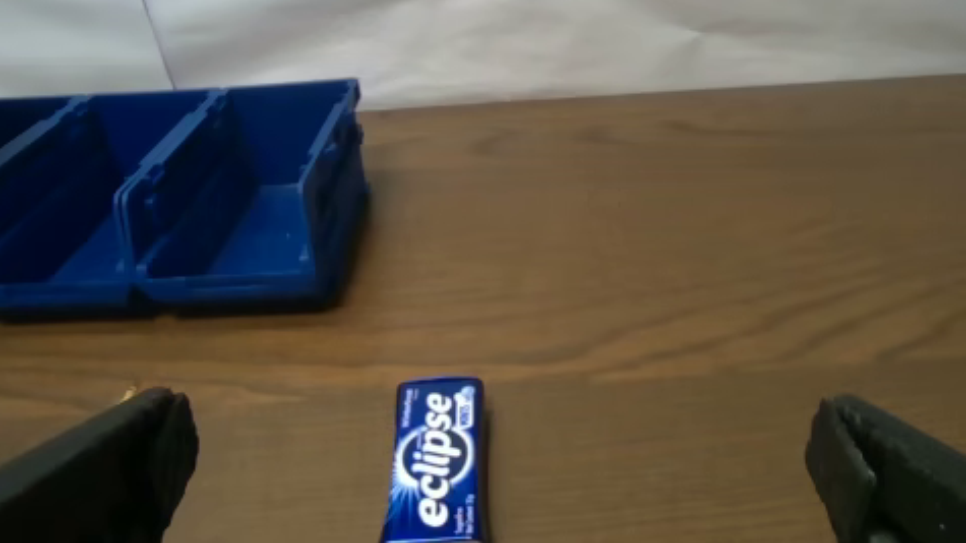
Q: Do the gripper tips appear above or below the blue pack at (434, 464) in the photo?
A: above
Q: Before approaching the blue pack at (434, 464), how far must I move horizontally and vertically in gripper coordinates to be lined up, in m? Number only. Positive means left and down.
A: [0.030, 0.141]
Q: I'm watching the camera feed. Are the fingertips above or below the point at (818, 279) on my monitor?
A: below
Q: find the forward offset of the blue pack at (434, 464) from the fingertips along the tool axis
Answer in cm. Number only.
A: 10.2
